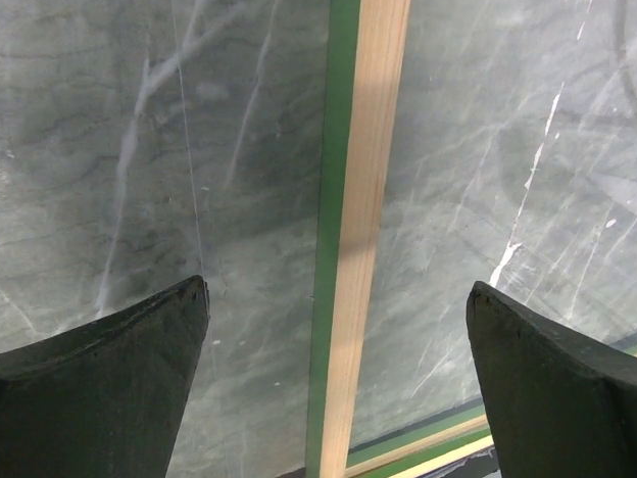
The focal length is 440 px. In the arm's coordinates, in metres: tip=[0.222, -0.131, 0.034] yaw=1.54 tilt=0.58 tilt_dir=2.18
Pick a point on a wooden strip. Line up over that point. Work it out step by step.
Wooden strip: pixel (351, 315)
Where the gripper would land: (309, 251)
Error right in the picture ≈ 0.010 m
Error up in the picture ≈ -0.024 m
Picture right, in the arm's axes = (cos(yaw), sin(yaw)) = (cos(1.54), sin(1.54)) = (0.031, 1.000)
Picture up, in the arm's axes = (-sin(yaw), cos(yaw)) = (-1.000, 0.031)
Move = error right * picture right + error up * picture up = 0.010 * (0.031, 1.000) + (-0.024) * (-1.000, 0.031) = (0.024, 0.009) m
New position = tip + move = (0.222, -0.131) + (0.024, 0.009) = (0.246, -0.122) m
Distance to move = sqrt(0.024^2 + 0.009^2) = 0.026 m
Already lined up (within 0.02 m)? 0.026 >= 0.02, so no
